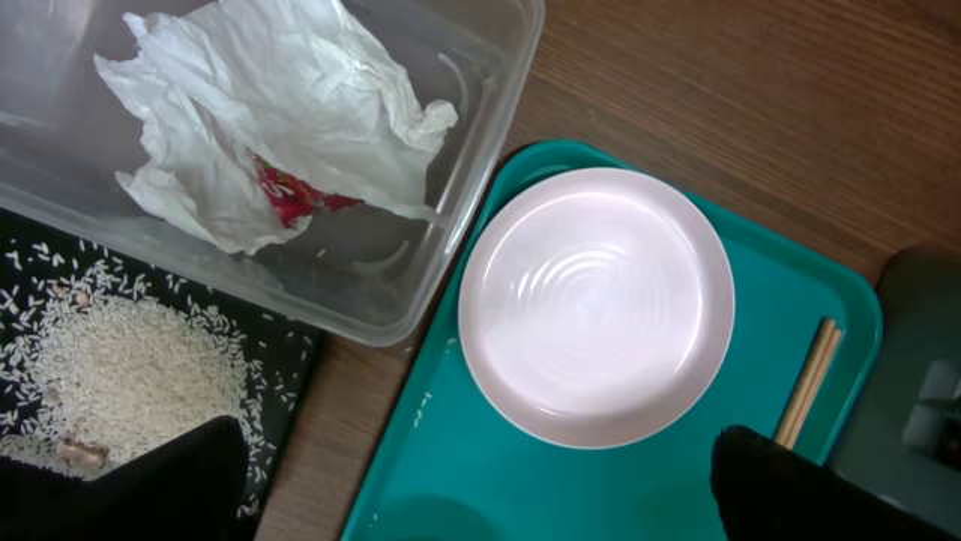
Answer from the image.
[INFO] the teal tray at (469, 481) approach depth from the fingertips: 17.3cm
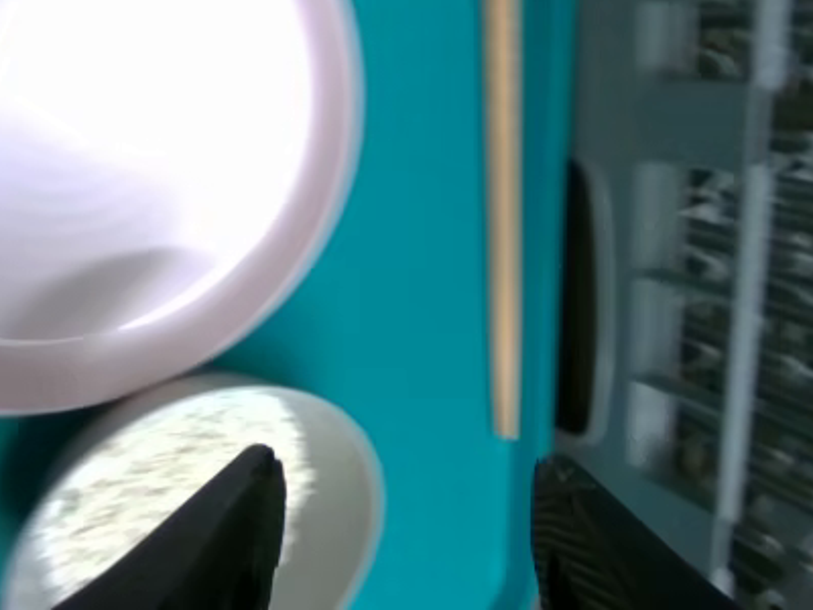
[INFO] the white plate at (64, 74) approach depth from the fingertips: 12.8cm
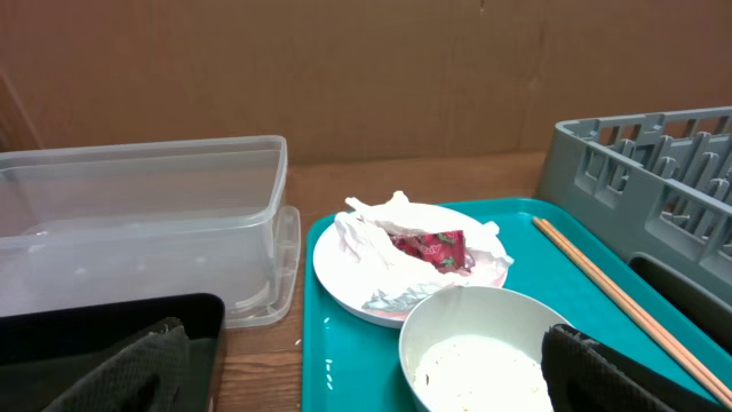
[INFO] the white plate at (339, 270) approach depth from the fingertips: 22.1cm
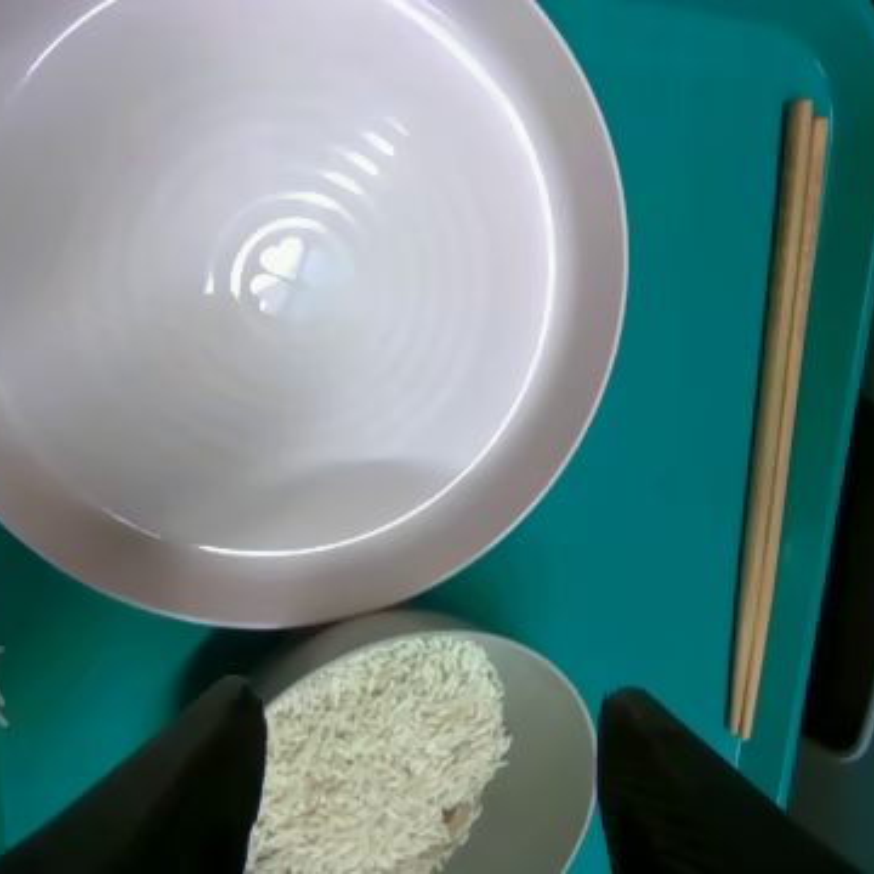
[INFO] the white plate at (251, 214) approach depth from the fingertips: 14.1cm
